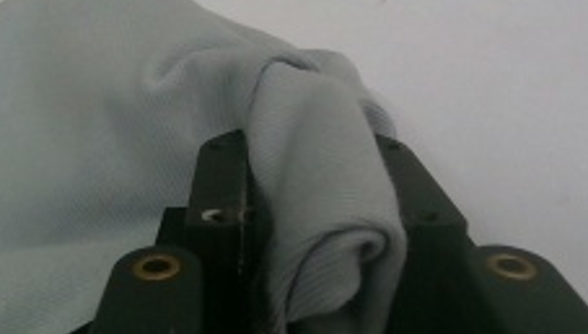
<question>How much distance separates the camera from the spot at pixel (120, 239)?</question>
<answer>Estimated at 12.0 centimetres.</answer>
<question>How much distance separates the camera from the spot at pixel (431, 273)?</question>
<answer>Estimated at 7.6 centimetres.</answer>
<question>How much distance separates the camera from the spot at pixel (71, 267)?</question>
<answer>Estimated at 11.8 centimetres.</answer>
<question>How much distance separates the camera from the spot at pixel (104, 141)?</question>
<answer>Estimated at 14.2 centimetres.</answer>
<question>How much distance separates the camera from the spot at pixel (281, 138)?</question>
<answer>Estimated at 9.2 centimetres.</answer>
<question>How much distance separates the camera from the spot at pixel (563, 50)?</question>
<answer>Estimated at 14.1 centimetres.</answer>
